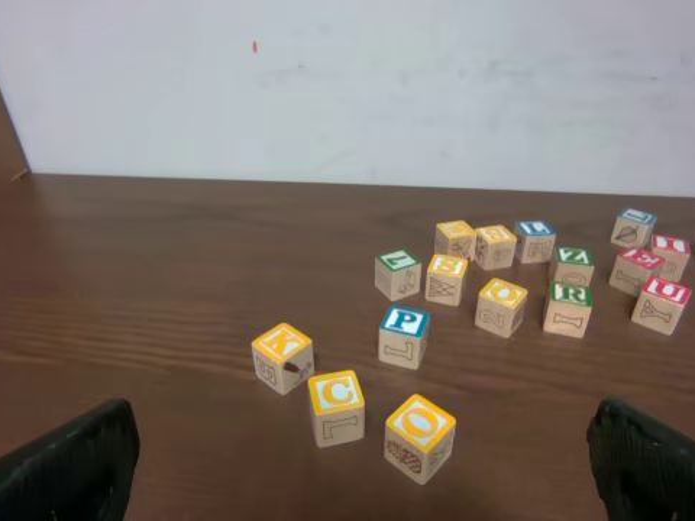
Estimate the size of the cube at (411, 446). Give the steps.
Real span ~ 4.1 cm
Edge pixels: (396, 467), (440, 408)
Apparent span = sqrt((440 - 396)**2 + (467 - 408)**2) = 74 px
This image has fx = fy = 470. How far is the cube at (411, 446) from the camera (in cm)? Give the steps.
Depth = focal length * real span / apparent span = 470 * 4.1 / 74 = 26.0 cm
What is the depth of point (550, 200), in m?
0.58
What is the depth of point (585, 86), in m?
0.54
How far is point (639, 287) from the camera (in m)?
0.40
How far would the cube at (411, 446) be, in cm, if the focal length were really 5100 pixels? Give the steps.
Depth = focal length * real span / apparent span = 5100 * 4.1 / 74 = 282.6 cm
